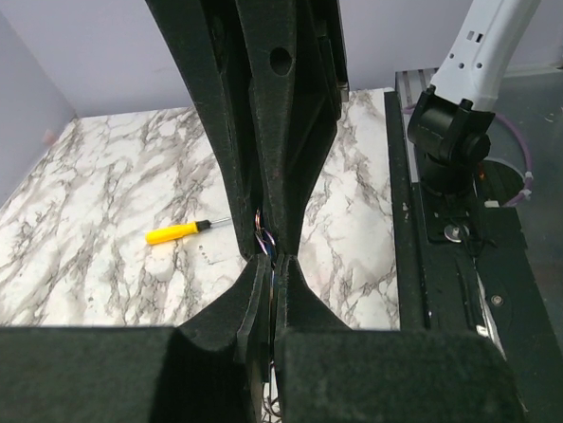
From the lens, pixel (558, 164) is about 51.1 cm away.
Depth-wise, pixel (212, 201) exceeds pixel (432, 93) by 18.1 cm.
In terms of distance to the camera, between pixel (146, 320) and pixel (376, 67) the larger belongs to pixel (376, 67).
Measured from the camera, pixel (30, 226) is 65.4 cm away.
Measured from the camera, pixel (265, 18) is 12.6 cm away.
The actual distance between pixel (432, 93) and pixel (146, 320) is close to 44.9 cm.
Pixel (558, 164) and pixel (376, 67) sit about 36.7 cm from each other.
